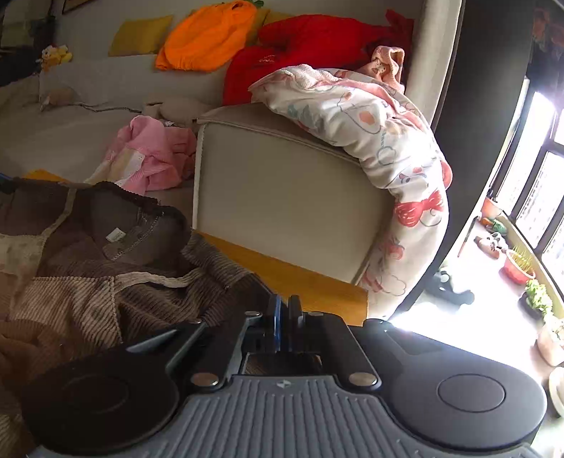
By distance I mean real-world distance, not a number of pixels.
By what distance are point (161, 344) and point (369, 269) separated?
0.264m

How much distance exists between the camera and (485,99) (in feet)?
1.688

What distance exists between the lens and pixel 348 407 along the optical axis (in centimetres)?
4.7

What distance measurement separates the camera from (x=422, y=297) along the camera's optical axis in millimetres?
1076

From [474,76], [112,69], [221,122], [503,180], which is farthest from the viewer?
[503,180]

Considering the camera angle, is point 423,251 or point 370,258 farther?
point 370,258

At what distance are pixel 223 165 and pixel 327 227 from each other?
13.7cm

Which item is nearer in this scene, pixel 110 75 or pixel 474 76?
pixel 474 76

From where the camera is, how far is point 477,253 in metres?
1.599

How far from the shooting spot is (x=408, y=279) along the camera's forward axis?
0.254 meters

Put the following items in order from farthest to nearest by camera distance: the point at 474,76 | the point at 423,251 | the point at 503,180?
the point at 503,180, the point at 474,76, the point at 423,251

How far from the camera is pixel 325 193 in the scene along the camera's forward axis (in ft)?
0.888

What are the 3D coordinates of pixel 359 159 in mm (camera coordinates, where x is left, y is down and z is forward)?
(-67, -61, 222)

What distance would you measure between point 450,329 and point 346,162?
1093 mm

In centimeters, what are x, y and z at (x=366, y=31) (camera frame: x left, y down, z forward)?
(-23.0, -54.6, 55.9)

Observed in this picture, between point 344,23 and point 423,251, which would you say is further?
point 344,23

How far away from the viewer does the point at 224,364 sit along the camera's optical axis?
0.200 feet

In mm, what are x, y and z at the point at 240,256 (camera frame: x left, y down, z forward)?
(43, 29, 275)

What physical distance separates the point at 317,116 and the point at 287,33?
0.648 meters

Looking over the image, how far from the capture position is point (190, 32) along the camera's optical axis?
818mm

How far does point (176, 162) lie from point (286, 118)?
0.882 ft

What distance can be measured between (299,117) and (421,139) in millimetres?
115

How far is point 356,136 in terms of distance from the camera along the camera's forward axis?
0.201m
